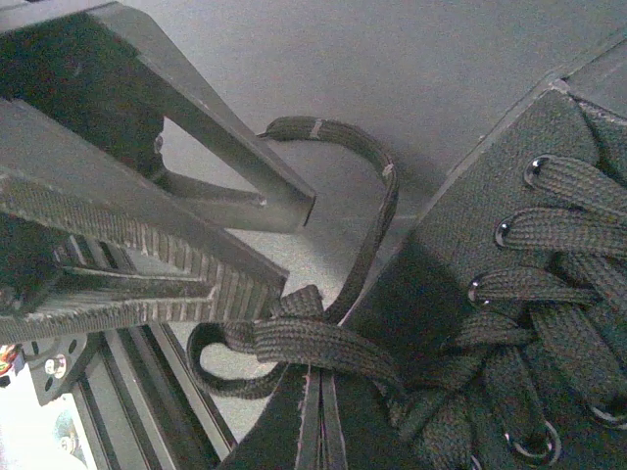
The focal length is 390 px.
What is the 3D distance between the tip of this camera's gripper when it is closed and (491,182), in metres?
0.07

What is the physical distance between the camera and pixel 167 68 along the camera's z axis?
0.331 ft

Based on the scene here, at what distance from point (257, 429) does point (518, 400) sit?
5.1 centimetres

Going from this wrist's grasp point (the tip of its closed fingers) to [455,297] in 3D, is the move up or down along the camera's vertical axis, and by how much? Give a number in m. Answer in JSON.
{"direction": "up", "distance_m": 0.018}

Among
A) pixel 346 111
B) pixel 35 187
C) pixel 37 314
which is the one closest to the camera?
pixel 35 187

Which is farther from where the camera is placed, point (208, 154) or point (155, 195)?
point (208, 154)

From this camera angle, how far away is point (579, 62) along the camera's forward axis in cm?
10.0

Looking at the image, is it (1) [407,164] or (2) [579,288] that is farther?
(1) [407,164]

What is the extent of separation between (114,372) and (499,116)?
0.25 meters

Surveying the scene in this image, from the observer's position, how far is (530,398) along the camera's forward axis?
0.237 feet

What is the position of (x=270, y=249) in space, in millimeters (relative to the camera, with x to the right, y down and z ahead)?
(-18, 6, 184)

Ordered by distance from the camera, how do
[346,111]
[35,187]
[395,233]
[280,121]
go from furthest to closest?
[280,121]
[346,111]
[395,233]
[35,187]

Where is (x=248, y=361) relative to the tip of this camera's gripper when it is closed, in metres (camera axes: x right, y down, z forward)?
(-0.031, 0.025, 0.083)

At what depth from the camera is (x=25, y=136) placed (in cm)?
6.6

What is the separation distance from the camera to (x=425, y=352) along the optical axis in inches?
3.85

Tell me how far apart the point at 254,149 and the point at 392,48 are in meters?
0.10

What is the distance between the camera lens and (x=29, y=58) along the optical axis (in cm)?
8.6

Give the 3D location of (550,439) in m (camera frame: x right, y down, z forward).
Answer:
(0.045, 0.038, 0.072)

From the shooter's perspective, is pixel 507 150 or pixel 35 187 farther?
pixel 507 150

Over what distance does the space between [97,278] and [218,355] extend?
0.339ft

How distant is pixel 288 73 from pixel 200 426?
18.6cm

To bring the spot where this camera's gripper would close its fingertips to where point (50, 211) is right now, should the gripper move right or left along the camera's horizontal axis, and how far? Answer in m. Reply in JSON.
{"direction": "left", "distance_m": 0.049}

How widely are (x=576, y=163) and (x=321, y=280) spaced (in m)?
0.10

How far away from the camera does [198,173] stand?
223 millimetres

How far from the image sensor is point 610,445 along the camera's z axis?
69mm

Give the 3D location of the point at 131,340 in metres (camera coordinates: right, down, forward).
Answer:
(-0.109, 0.064, 0.234)

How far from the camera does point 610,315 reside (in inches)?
2.82
